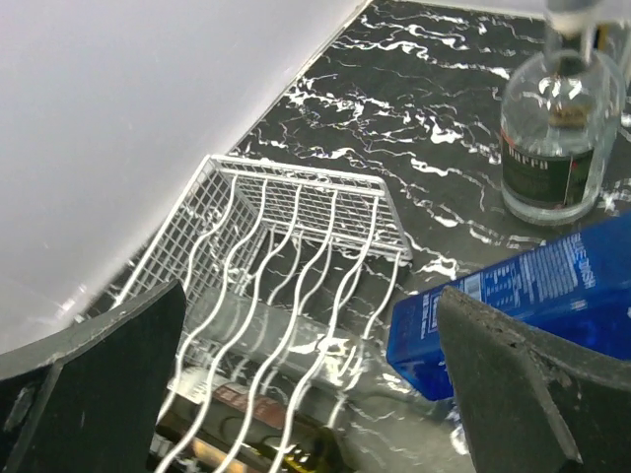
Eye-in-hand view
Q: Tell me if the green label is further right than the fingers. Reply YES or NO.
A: YES.
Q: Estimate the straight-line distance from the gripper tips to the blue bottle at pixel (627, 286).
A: 6.8 in.
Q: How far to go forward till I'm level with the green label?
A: 7.9 in.
